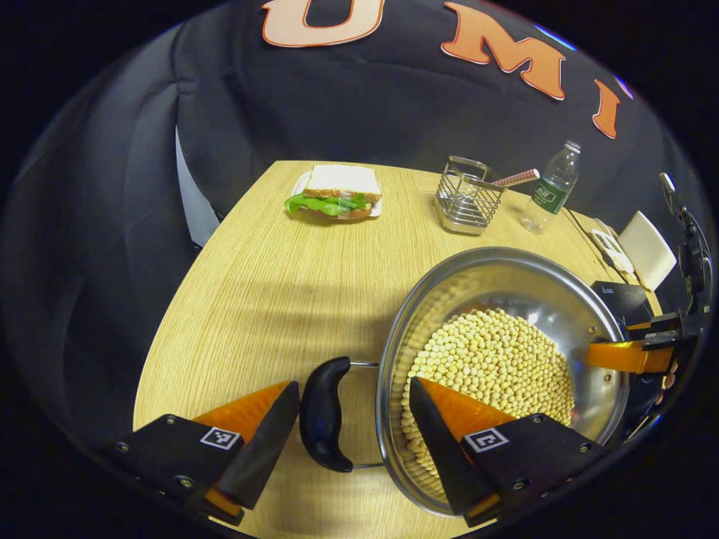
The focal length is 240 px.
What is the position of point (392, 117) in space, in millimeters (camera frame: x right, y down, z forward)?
(76, -387, 425)

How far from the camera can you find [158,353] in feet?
0.510

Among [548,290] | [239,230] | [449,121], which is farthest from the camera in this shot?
[449,121]

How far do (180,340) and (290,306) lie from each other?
12.3 centimetres

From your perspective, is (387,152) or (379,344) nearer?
(379,344)

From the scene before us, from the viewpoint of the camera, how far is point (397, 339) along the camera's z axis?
0.409 ft

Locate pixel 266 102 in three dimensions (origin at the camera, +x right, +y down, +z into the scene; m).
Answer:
(-0.214, -0.448, 0.390)

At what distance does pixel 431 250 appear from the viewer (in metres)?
0.289

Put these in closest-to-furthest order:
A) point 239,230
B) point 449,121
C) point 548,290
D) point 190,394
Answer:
point 190,394, point 548,290, point 239,230, point 449,121

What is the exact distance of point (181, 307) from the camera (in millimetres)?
197

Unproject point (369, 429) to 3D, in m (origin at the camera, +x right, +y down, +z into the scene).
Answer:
(0.009, 0.144, 0.148)

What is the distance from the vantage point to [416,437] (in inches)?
4.99

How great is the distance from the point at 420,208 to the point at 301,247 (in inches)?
7.89

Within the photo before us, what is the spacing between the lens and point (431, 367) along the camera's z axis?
6.88 inches

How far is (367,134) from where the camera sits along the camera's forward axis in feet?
1.533

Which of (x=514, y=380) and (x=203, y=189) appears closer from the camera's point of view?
(x=514, y=380)

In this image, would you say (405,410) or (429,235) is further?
(429,235)

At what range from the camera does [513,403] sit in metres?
0.147

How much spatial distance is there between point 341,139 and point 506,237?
0.433 m

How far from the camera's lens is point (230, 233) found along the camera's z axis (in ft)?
0.910

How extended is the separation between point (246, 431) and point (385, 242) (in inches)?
10.34

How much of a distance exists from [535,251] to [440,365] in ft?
0.917

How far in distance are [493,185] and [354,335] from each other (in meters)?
0.265
